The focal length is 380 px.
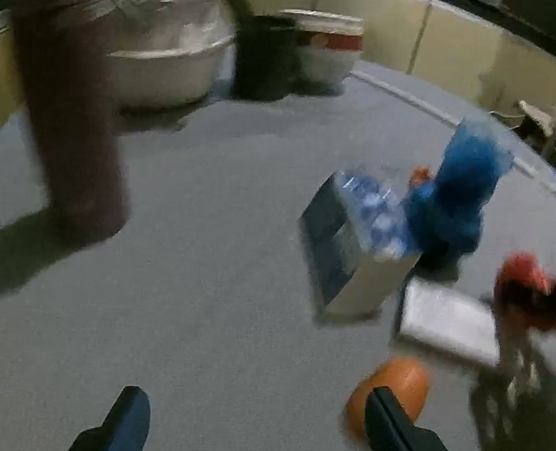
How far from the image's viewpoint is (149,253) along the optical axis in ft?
0.888

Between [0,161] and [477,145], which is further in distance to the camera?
[0,161]

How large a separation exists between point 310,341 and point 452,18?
1549mm

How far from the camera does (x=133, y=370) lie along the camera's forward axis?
0.666ft

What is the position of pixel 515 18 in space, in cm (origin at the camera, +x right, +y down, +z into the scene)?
(106.6, -99.2, 130.2)

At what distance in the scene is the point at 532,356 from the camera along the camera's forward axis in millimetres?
254

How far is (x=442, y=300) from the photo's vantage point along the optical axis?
259 mm

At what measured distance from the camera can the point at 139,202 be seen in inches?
12.19

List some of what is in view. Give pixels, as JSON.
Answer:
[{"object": "orange", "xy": [399, 387]}]

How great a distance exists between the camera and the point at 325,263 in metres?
0.261

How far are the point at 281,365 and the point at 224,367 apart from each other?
0.034m

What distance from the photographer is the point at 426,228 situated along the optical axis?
287 millimetres

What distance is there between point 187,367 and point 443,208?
21.9 centimetres

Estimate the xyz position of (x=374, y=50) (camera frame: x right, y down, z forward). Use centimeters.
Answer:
(39.5, -73.0, 142.1)

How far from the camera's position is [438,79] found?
1.453 m

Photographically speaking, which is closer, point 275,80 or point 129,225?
point 129,225

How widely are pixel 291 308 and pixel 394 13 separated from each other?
1466 millimetres

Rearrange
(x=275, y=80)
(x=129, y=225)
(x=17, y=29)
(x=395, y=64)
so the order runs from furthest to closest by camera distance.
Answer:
1. (x=395, y=64)
2. (x=275, y=80)
3. (x=129, y=225)
4. (x=17, y=29)
